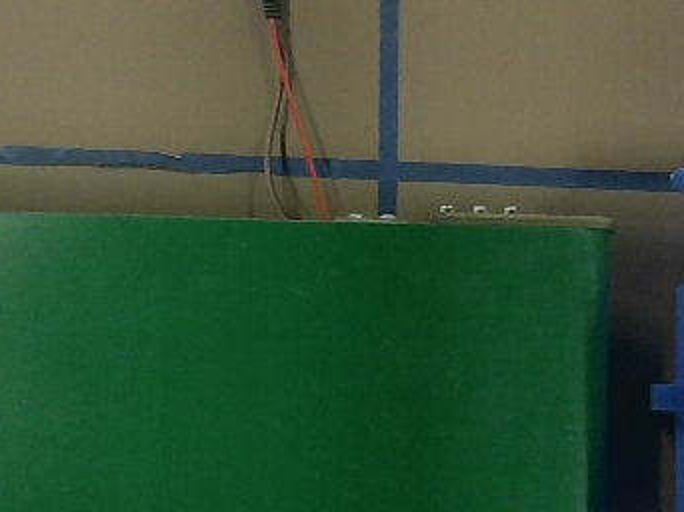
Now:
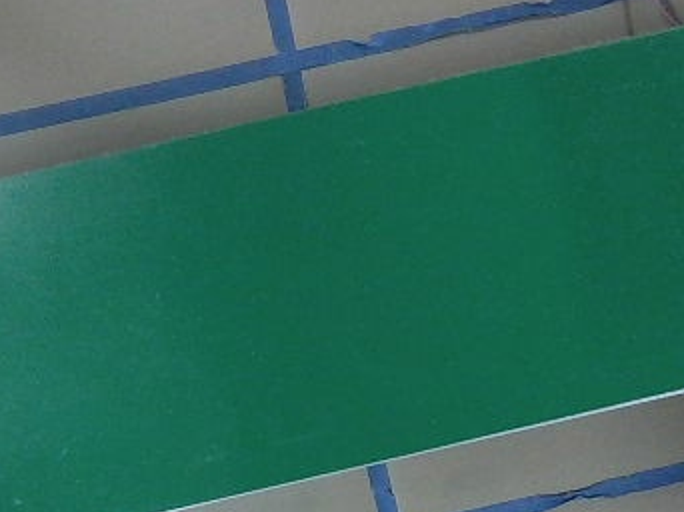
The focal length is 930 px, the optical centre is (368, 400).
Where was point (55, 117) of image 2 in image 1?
out of view
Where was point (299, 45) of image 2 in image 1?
out of view
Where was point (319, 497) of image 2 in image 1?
out of view
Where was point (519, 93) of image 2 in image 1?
[56, 241]
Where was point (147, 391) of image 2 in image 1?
out of view
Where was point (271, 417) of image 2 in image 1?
out of view
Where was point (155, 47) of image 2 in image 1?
out of view
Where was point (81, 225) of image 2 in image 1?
out of view
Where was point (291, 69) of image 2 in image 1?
out of view
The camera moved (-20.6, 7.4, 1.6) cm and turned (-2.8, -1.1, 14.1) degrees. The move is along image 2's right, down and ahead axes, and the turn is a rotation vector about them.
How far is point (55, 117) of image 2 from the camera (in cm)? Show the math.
In image 1: out of view, so can't triangulate
Depth by eye ≈ 45.0 cm
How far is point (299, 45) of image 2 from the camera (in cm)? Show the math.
In image 1: out of view, so can't triangulate
Depth by eye ≈ 45.2 cm
